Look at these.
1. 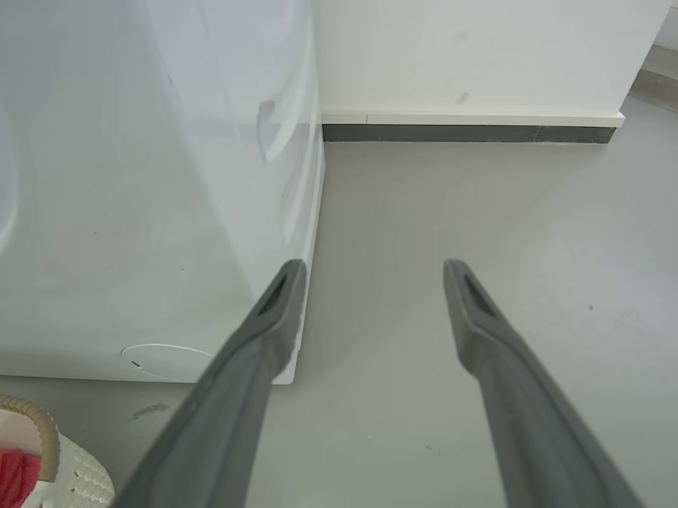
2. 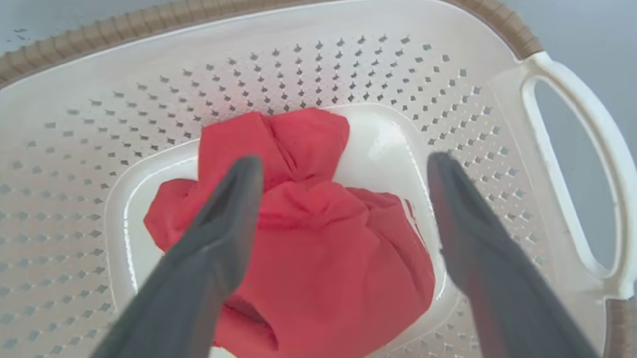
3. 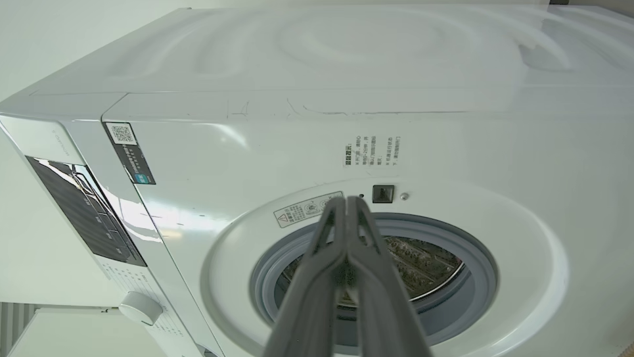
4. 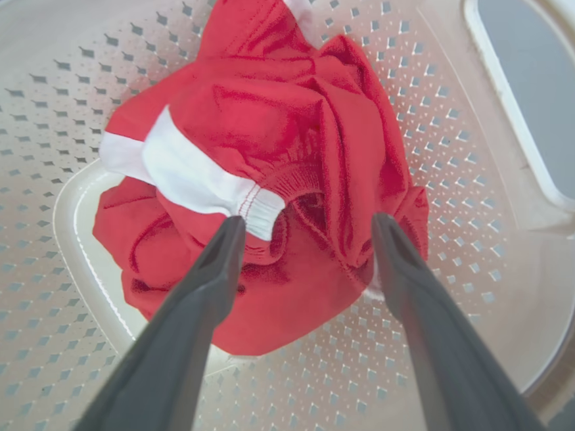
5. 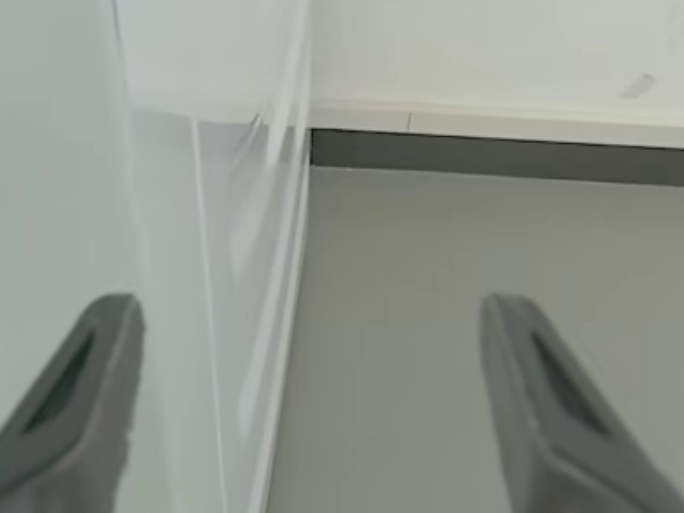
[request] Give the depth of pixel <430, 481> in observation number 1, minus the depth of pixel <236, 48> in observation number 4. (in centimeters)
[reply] 21.0 cm
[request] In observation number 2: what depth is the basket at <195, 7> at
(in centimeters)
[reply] ~20.2 cm
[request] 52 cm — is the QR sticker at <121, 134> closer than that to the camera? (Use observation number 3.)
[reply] yes
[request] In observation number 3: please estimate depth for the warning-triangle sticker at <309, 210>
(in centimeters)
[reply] ~35.4 cm
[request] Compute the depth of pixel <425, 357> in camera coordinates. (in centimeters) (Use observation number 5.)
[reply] ~69.1 cm
